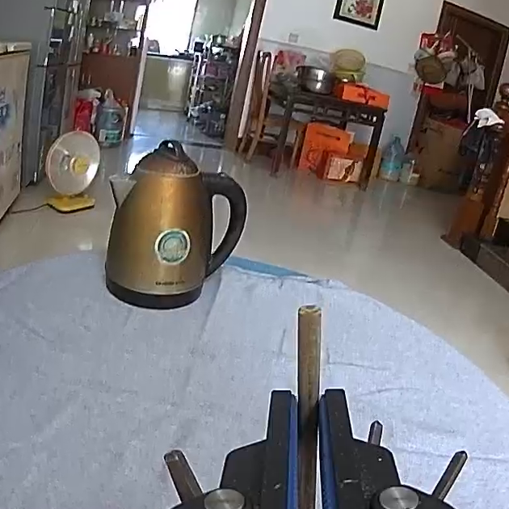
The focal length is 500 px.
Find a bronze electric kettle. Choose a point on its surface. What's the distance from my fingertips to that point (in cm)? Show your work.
Where the fingertips would meet: pixel (297, 406), depth ≈ 13.1 cm
Bronze electric kettle: pixel (162, 259), depth ≈ 67.9 cm
Ahead = object depth - fingertip depth = 67.9 - 13.1 = 54.8 cm
Right of the fingertips ≈ -18.9 cm
Down from the fingertips ≈ -5.9 cm
Distance = √(ahead² + right² + down²) = √(54.8² + (-18.9)² + (-5.9)²) = 58.3 cm
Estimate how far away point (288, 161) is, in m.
4.495
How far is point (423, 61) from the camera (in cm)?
463.6
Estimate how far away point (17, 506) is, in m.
0.352
